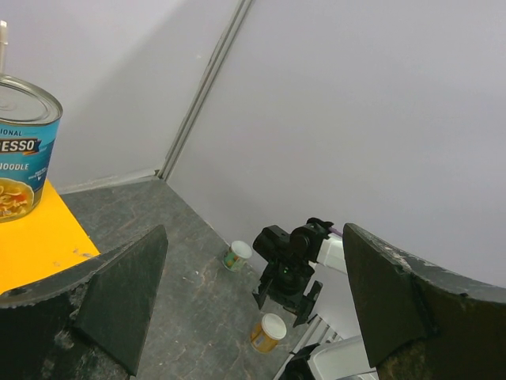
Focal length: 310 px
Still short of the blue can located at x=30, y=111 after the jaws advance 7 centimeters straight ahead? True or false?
True.
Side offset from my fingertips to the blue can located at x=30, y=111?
0.195 meters left.
